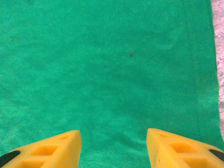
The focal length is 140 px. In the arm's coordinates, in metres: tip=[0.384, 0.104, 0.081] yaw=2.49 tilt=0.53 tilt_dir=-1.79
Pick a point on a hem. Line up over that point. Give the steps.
Hem: pixel (206, 70)
Going straight down, the gripper lands at: (126, 117)
Error right in the image ≈ 0.082 m
Error up in the image ≈ 0.050 m
Image right, in the arm's axes = (cos(yaw), sin(yaw)) = (cos(2.49), sin(2.49)) = (-0.795, 0.606)
Image up, in the arm's axes = (-sin(yaw), cos(yaw)) = (-0.606, -0.795)
Move = error right * image right + error up * image up = 0.082 * (-0.795, 0.606) + 0.050 * (-0.606, -0.795) = (-0.095, 0.010) m
Target = tip + move = (0.384, 0.104) + (-0.095, 0.010) = (0.289, 0.114) m
Distance to move = sqrt((-0.095)^2 + 0.010^2) = 0.096 m
Lined up before moving (within 0.02 m)? 0.096 >= 0.02, so no
